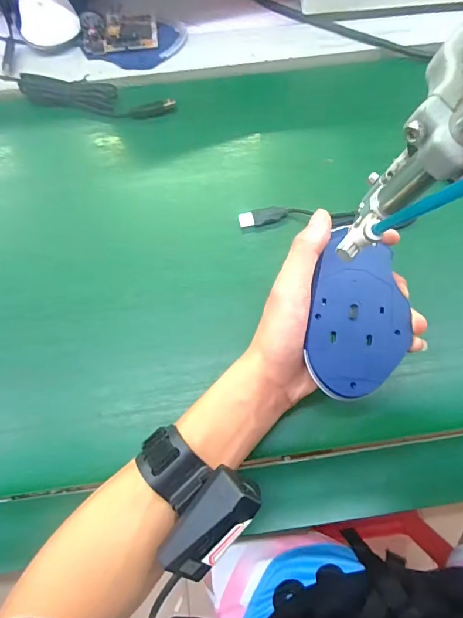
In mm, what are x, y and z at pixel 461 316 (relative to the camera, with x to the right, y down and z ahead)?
(219, 8, 373)

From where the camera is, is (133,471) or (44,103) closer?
(133,471)

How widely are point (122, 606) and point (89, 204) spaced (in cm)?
34.6

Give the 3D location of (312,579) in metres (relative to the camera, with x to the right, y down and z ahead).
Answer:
(0.100, 0.333, 0.472)

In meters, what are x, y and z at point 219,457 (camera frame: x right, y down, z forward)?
(-0.008, 0.104, 0.275)

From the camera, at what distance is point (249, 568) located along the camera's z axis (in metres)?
0.469

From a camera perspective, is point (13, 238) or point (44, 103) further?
point (44, 103)

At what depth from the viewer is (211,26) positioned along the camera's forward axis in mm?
493

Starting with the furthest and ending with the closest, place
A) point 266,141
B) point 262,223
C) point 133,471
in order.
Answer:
1. point 266,141
2. point 262,223
3. point 133,471

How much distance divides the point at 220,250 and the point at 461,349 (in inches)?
9.73

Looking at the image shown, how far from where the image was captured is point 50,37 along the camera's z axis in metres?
0.469

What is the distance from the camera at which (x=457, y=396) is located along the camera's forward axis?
1.162 feet

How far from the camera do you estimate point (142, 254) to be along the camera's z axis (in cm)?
41.2

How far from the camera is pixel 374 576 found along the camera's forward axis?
0.472 meters

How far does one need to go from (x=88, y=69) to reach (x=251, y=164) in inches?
8.43

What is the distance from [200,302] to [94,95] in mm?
252

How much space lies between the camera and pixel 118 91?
45.3cm

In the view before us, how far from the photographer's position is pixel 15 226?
412 millimetres

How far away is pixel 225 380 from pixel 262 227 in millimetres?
173

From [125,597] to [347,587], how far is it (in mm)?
331

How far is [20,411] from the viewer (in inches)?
14.61

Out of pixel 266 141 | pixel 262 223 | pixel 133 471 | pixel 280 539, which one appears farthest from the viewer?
pixel 280 539

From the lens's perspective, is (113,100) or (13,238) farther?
(113,100)
